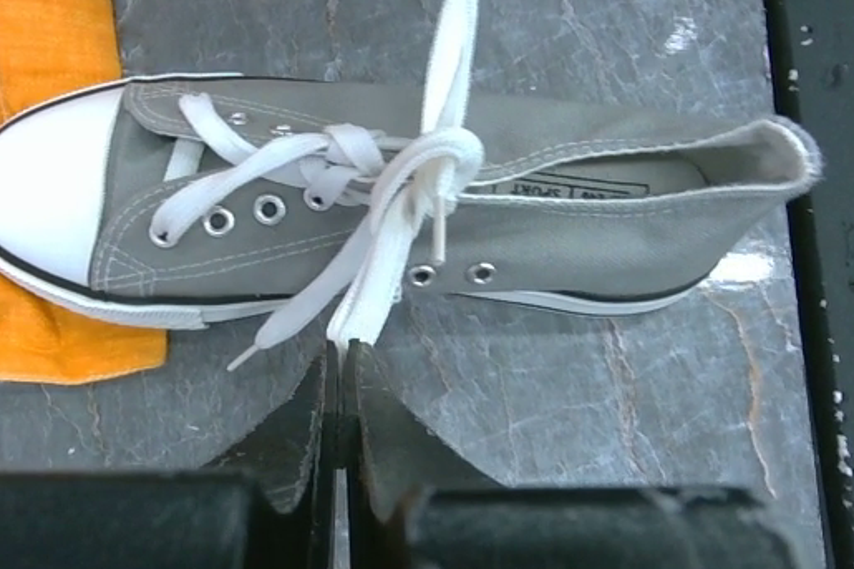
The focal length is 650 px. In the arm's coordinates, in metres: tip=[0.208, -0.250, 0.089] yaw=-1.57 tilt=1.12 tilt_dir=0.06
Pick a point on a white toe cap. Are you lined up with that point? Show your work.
White toe cap: pixel (37, 179)
Where the gripper would land, going straight down: (376, 385)
Error right in the image ≈ -0.103 m
Error up in the image ≈ 0.062 m
Image right, in the arm's axes = (cos(yaw), sin(yaw)) = (cos(-1.57), sin(-1.57)) = (0.001, -1.000)
Image up, in the arm's axes = (-sin(yaw), cos(yaw)) = (1.000, 0.001)
Move = error right × image right + error up × image up = -0.103 × (0.001, -1.000) + 0.062 × (1.000, 0.001) = (0.062, 0.103) m
New position = tip + move = (0.208, -0.250) + (0.062, 0.103) = (0.270, -0.147) m
Distance to move = √(0.062² + 0.103²) = 0.120 m
Lined up (within 0.02 m)? 0.120 ≥ 0.02, so no
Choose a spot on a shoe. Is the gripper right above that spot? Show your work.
Shoe: pixel (163, 201)
Where the gripper would land, going straight down: (376, 385)
Error right in the image ≈ -0.059 m
Error up in the image ≈ 0.051 m
Image right, in the arm's axes = (cos(yaw), sin(yaw)) = (cos(-1.57), sin(-1.57)) = (0.001, -1.000)
Image up, in the arm's axes = (-sin(yaw), cos(yaw)) = (1.000, 0.001)
Move = error right × image right + error up × image up = -0.059 × (0.001, -1.000) + 0.051 × (1.000, 0.001) = (0.051, 0.059) m
New position = tip + move = (0.208, -0.250) + (0.051, 0.059) = (0.259, -0.191) m
Distance to move = √(0.051² + 0.059²) = 0.078 m
Lined up (within 0.02 m)? 0.078 ≥ 0.02, so no
